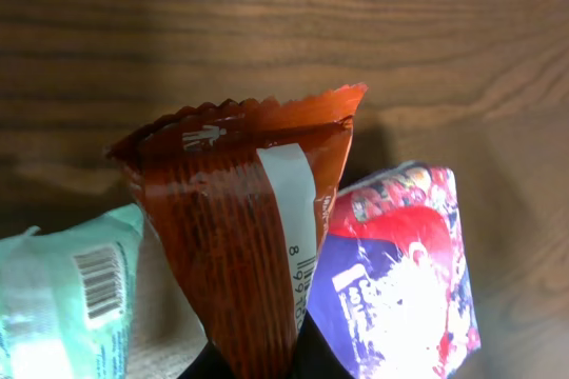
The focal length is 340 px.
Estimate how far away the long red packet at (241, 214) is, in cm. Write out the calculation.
True size ≈ 4.2 cm
Edges: (129, 184), (324, 237)
Size in pixels = √((324 - 129)² + (237 - 184)²) = 202 px
Distance = focal length × true size / size in pixels = 340 × 4.2 / 202 = 7.1 cm
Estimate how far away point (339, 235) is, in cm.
15.1
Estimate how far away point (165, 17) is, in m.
0.158
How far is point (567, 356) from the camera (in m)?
0.416
